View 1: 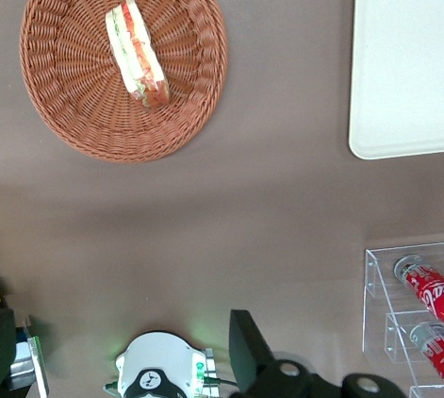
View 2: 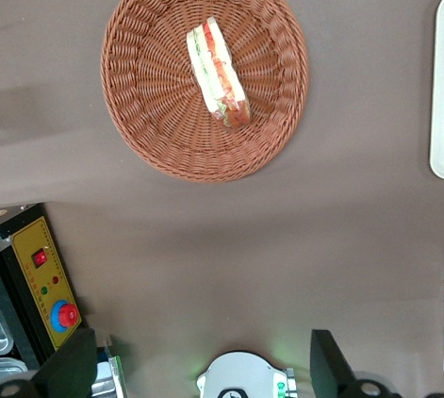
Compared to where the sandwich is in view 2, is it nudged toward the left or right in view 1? Left.
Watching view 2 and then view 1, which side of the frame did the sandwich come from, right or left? Right.
